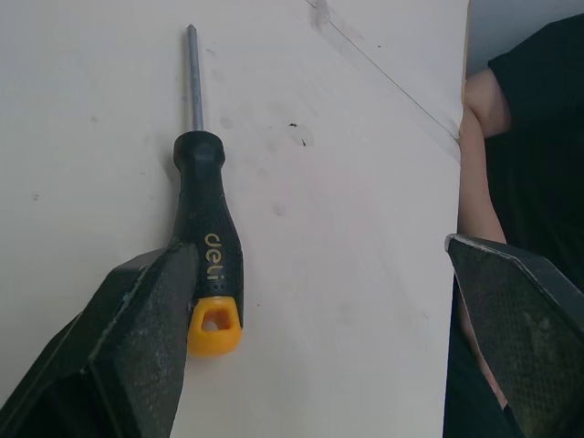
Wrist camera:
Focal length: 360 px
| greater camera distance (pixel (249, 182), pixel (169, 348)) | Pixel (249, 182). |
| distance between pixel (322, 201) and pixel (292, 200) | 19 millimeters. |
| measured depth of pixel (359, 332) | 163 millimeters. |
